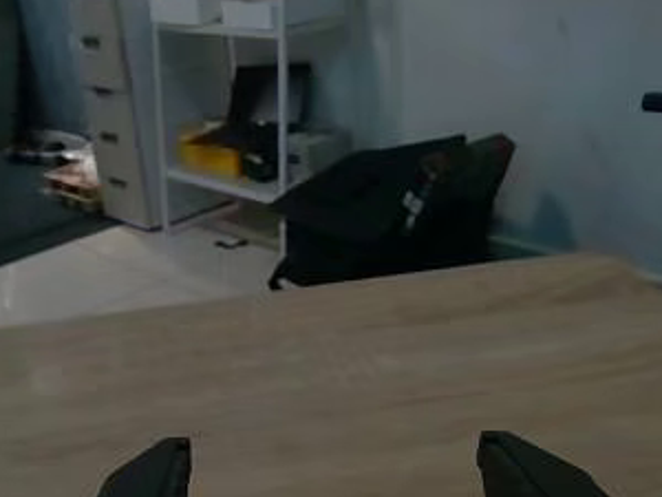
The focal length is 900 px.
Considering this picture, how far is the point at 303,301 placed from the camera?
0.55 meters

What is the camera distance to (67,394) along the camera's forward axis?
45.7 cm

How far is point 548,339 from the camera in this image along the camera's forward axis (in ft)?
1.64

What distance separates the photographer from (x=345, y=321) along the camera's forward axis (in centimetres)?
52.7

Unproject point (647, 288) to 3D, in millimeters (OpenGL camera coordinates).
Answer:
(184, -25, -556)

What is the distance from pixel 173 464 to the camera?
9.4cm

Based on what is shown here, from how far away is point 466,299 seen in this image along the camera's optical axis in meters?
0.55

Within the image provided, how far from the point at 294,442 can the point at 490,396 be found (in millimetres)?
100

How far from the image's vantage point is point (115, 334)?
1.702 ft

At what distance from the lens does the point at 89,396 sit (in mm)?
453

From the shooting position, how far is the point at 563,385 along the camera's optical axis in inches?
17.83

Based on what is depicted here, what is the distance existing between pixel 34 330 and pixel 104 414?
116 mm

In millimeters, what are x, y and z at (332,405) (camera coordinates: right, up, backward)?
(0, -77, -439)

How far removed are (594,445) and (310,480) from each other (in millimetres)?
126

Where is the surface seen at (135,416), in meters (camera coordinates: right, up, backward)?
(-0.096, -0.083, -0.435)
